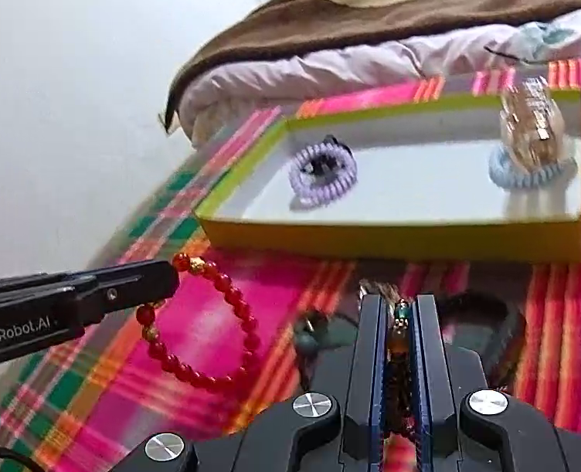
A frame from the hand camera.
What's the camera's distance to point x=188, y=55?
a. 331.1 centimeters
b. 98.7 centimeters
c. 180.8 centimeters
c
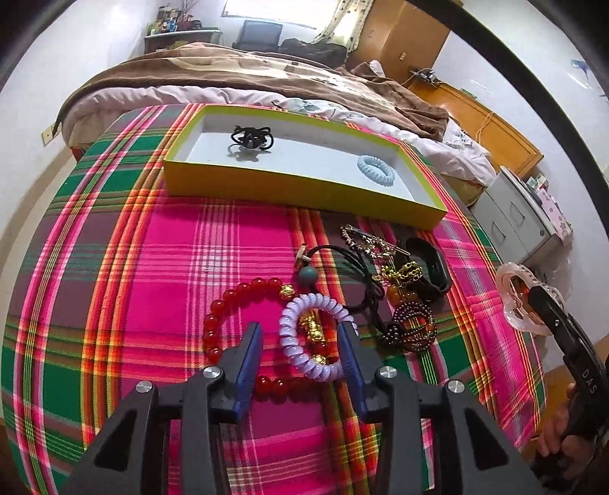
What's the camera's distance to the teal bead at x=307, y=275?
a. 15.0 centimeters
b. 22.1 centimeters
a
